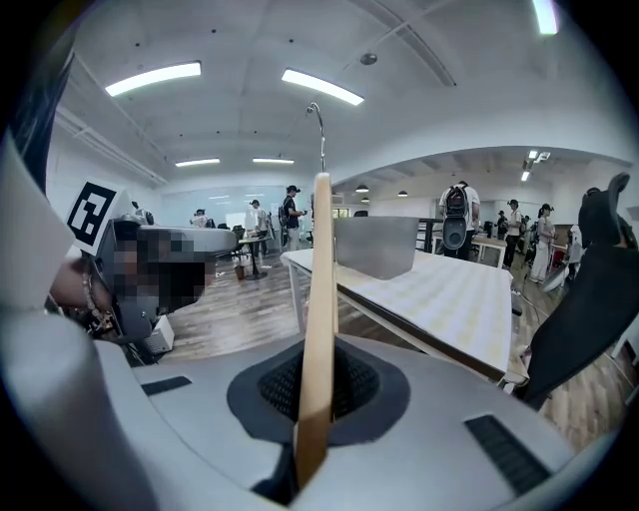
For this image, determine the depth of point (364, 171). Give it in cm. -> 377.1 cm
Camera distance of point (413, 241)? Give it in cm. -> 63.2 cm
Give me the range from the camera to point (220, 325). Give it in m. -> 1.530 m
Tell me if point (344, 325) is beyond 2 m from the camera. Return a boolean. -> false
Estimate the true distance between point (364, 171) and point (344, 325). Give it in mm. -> 4010 mm
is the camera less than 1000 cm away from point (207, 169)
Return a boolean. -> true
